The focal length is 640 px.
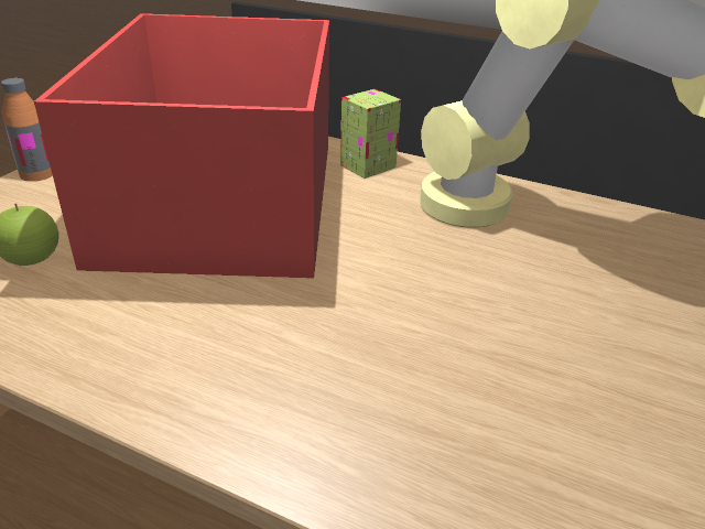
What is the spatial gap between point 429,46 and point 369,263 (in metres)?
0.64

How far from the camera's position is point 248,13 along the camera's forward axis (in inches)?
56.71

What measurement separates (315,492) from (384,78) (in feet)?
3.34

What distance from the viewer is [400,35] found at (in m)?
1.31

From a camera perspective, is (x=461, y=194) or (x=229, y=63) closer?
(x=461, y=194)

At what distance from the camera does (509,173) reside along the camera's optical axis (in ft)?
4.45

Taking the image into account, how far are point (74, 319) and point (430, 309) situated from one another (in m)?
0.41

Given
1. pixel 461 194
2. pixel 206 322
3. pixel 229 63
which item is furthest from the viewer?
pixel 229 63

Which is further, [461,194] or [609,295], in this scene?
[461,194]

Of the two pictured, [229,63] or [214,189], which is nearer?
[214,189]

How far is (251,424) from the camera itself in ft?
2.01

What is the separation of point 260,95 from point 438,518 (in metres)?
0.78

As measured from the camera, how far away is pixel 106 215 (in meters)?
0.77

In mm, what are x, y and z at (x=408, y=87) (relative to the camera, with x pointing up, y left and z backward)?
(374, -118, -1360)

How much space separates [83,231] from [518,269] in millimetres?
550

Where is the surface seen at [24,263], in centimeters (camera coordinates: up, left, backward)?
(0.1, 40.6, -79.7)

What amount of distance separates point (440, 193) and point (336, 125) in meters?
0.61

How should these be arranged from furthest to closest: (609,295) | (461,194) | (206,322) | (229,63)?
(229,63), (461,194), (609,295), (206,322)

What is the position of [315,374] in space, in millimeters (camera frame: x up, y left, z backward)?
(-114, 39, -671)

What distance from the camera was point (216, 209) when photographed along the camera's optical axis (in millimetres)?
761

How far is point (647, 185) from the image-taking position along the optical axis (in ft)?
4.08

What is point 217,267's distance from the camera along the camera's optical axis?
80.7 cm

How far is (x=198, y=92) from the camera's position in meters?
1.08
